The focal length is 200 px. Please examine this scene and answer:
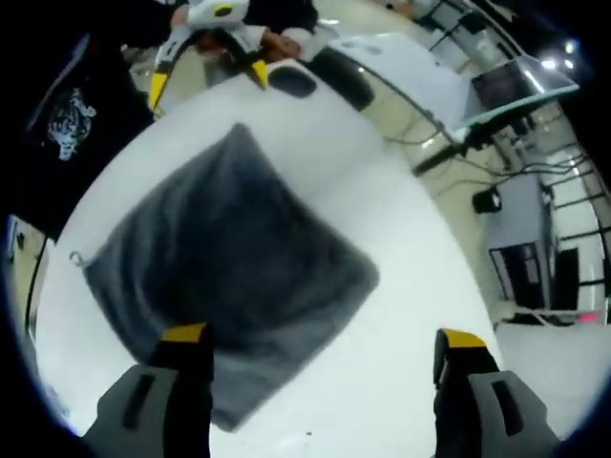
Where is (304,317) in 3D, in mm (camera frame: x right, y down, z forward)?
(-18, 102, 250)

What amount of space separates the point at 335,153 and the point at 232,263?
0.746 ft

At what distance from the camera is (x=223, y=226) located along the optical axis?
0.772 feet

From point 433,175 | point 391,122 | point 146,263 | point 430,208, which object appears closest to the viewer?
point 146,263

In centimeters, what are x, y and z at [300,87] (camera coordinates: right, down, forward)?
(-3.3, -27.6, 29.4)

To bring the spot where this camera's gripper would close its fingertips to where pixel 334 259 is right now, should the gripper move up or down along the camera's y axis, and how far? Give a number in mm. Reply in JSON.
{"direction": "up", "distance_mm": 27}

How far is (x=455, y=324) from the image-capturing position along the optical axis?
1.135 ft

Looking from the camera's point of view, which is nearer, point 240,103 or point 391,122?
point 240,103

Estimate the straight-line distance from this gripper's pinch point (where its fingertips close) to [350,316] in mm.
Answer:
159

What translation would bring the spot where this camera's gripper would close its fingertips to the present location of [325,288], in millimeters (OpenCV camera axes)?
(-2, 11, 136)

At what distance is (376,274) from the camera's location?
29.3 cm

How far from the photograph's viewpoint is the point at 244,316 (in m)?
0.228

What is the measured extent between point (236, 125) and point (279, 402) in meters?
0.416

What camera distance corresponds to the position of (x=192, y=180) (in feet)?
0.749

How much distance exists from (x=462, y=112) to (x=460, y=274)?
0.333 metres

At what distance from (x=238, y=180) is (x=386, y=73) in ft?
0.911

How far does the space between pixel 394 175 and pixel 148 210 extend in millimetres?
398

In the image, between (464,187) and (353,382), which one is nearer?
(353,382)

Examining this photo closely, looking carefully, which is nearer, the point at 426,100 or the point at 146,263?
the point at 146,263

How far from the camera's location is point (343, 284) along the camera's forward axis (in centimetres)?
27.2

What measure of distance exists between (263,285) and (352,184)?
19.9 centimetres

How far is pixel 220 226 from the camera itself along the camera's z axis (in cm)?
23.4

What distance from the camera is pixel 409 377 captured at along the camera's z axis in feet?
0.965

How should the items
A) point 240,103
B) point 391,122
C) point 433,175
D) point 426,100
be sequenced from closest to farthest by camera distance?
point 426,100 → point 240,103 → point 391,122 → point 433,175

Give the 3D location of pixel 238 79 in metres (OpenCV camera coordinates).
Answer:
(-0.151, -0.301, 0.274)

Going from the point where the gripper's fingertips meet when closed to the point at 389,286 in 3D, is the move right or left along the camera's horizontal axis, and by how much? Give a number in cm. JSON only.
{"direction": "right", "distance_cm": 10.0}

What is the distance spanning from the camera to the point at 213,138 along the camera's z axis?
0.250 metres
